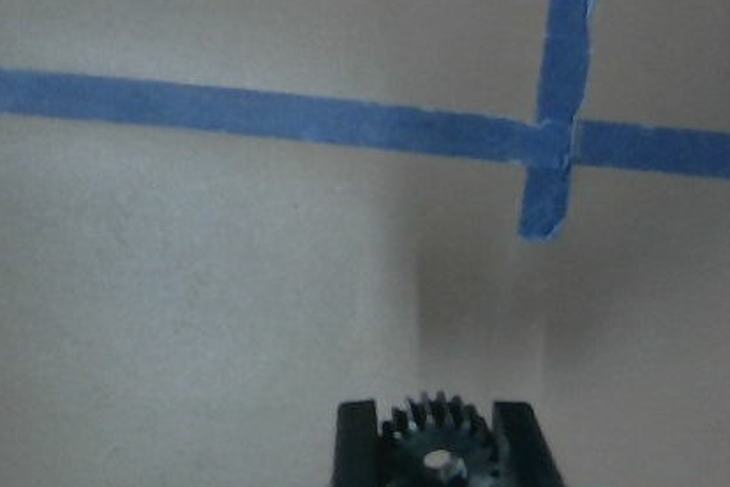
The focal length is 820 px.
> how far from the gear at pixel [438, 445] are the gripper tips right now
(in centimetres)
1.3
